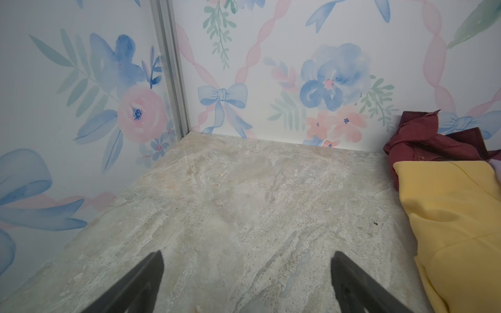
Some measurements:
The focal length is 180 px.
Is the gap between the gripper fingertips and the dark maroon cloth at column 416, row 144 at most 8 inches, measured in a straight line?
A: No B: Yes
A
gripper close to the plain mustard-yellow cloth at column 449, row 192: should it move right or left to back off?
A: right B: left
B
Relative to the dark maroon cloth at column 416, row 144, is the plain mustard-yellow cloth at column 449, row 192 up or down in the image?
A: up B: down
B
